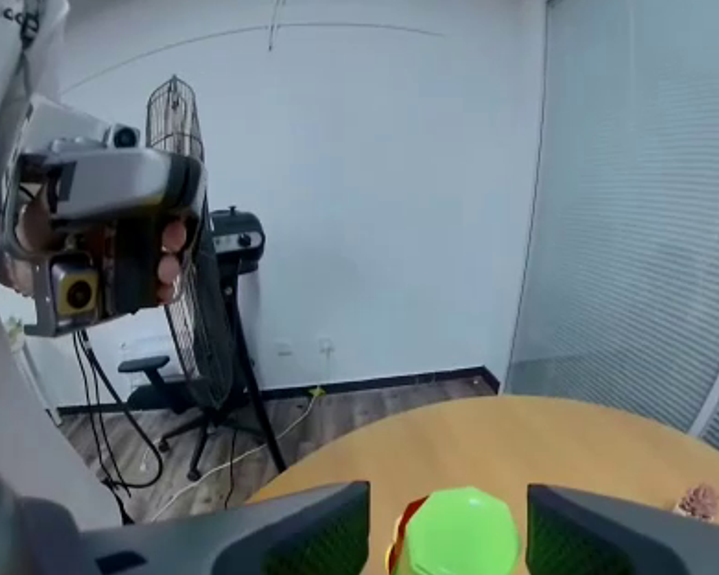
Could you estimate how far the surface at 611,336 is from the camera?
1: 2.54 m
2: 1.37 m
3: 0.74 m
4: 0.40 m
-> 3
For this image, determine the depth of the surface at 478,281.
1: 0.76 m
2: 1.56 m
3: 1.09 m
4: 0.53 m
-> 2
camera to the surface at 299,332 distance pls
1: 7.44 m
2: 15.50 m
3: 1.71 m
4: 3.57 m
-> 3
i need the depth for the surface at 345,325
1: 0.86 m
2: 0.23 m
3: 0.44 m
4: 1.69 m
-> 4
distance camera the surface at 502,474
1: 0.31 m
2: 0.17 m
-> 1
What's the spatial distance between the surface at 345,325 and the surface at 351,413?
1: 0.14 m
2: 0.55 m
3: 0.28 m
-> 2
